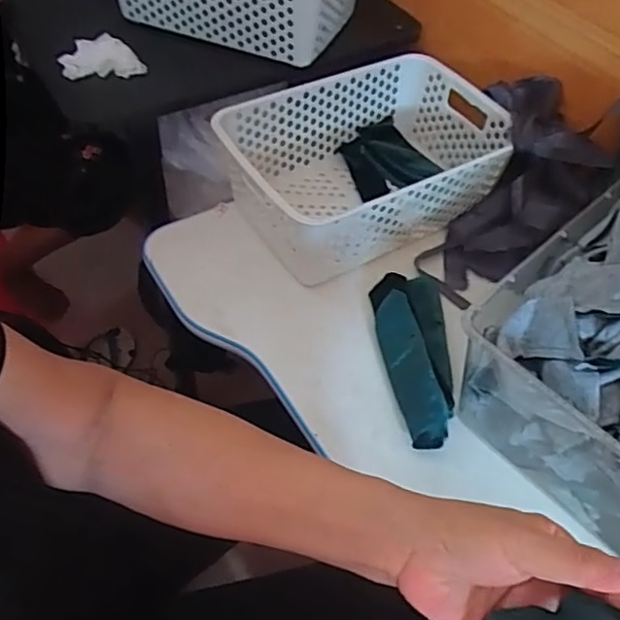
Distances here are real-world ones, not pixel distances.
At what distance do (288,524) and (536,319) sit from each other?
27.1 cm

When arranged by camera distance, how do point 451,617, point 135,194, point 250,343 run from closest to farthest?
point 451,617
point 250,343
point 135,194

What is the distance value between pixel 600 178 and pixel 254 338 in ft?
1.351

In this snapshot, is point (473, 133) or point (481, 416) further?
point (473, 133)

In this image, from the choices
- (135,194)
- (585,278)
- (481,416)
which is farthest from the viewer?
(135,194)

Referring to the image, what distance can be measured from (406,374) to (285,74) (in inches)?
17.30

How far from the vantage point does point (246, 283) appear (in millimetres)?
691

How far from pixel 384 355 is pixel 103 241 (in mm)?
1006

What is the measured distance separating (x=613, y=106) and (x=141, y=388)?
56.3cm

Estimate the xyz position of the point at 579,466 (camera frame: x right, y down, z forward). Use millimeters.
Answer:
(212, 124, 481)

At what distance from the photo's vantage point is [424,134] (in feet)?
2.737

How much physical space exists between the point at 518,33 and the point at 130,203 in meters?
0.673

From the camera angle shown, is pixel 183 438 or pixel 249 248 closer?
pixel 183 438

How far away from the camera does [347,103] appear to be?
78.9 cm

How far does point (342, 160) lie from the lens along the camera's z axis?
0.818 meters

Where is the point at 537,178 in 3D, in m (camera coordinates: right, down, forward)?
(0.258, -0.149, 0.693)

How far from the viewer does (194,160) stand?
0.818 meters

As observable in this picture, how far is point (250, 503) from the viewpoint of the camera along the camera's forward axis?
14.80 inches

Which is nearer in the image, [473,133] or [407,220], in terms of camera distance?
[407,220]

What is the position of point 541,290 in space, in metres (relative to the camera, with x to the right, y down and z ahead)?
(0.198, -0.017, 0.523)

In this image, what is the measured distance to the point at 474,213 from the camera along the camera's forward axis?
2.401 ft

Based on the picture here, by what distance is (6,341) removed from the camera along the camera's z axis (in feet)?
1.191

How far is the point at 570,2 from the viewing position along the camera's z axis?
0.689m
